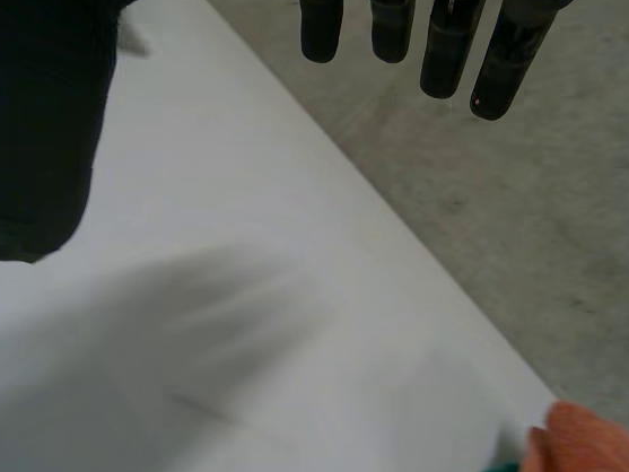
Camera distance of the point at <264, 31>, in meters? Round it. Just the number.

0.74

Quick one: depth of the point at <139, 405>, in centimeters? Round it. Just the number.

20

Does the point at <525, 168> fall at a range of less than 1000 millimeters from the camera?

Yes

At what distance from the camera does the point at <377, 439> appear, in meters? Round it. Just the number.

0.29

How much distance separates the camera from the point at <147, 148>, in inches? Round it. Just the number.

13

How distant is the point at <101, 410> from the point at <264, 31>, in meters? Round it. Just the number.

0.70

